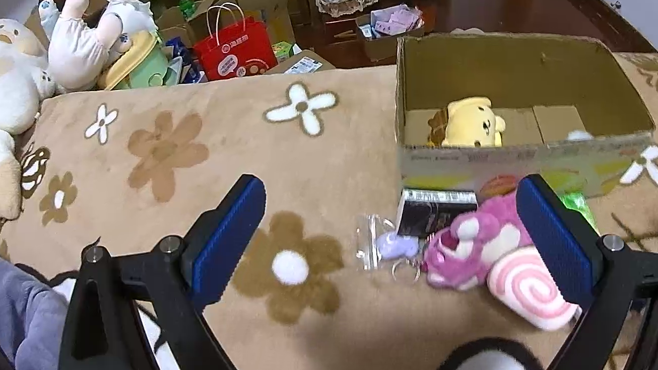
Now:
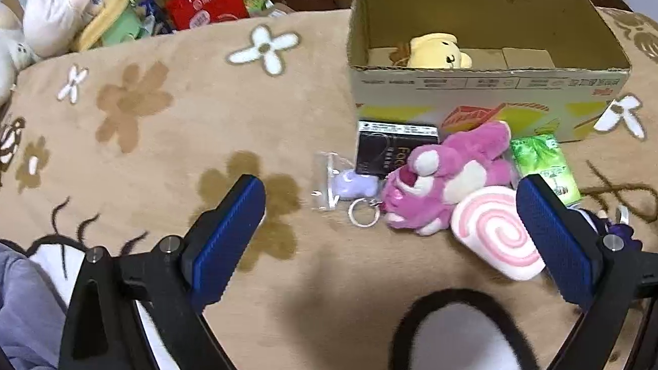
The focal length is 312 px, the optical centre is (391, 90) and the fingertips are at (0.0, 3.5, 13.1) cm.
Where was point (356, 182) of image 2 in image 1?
[398, 244]
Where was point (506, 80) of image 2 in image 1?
[542, 152]
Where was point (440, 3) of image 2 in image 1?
[476, 69]
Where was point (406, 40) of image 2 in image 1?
[444, 105]
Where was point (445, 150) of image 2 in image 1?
[485, 217]
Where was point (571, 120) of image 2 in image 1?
[598, 178]
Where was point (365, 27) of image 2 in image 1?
[405, 95]
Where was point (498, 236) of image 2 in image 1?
[531, 292]
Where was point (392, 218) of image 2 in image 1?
[433, 277]
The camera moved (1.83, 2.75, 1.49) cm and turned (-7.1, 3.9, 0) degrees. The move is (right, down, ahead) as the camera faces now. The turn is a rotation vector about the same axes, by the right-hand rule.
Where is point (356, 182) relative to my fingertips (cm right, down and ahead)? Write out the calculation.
Match in image 1: (398, 244)
Lens distortion: too large to triangulate
Estimated depth ≈ 25.8 cm
Right of the camera ≈ -2.9 cm
Down from the camera ≈ 7.9 cm
From the fingertips = (right, down, depth) − fingertips = (-2.9, 7.9, 25.8) − (0.0, 3.5, 13.1) = (-2.9, 4.4, 12.7) cm
Between the fingers? no
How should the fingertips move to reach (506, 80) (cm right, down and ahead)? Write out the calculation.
Match in image 1: (542, 152)
Lens distortion: too large to triangulate
Estimated depth ≈ 21.2 cm
Right of the camera ≈ 8.2 cm
Down from the camera ≈ -0.7 cm
From the fingertips = (right, down, depth) − fingertips = (8.2, -0.7, 21.2) − (0.0, 3.5, 13.1) = (8.2, -4.2, 8.1) cm
Between the fingers? no
